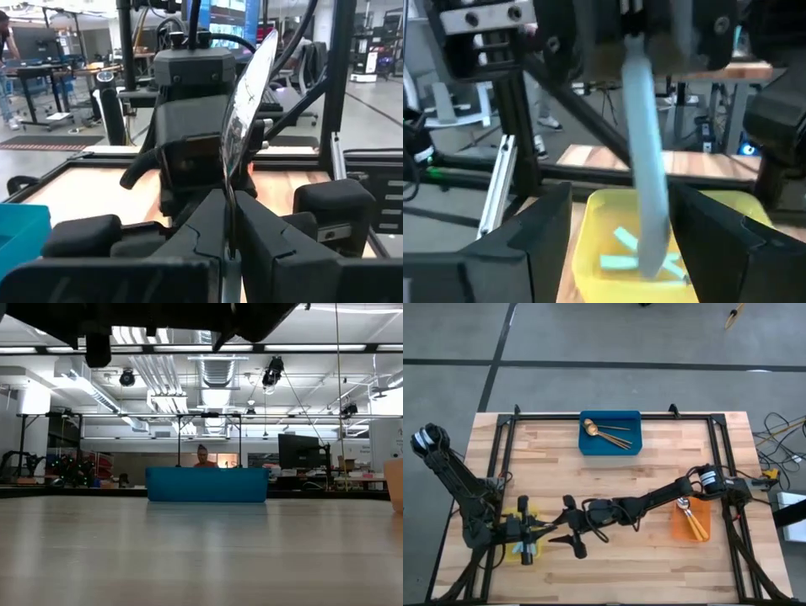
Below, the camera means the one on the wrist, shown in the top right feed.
**Question:** Would moving the gripper 4.1 inches in its pointing direction leave it still before the yellow bin at (602, 227)? Write 1 for yes and 0 for no.
**Answer:** 1

**Question:** Say the move that gets the fingers lined up with the yellow bin at (602, 227). In inches, please. Round it. Spell it out.
**Answer:** Left by zero inches, down by six inches

**Question:** The blue-handled spoon at (645, 194) — depth in inches? Round it. Spell it out.
**Answer:** Four inches

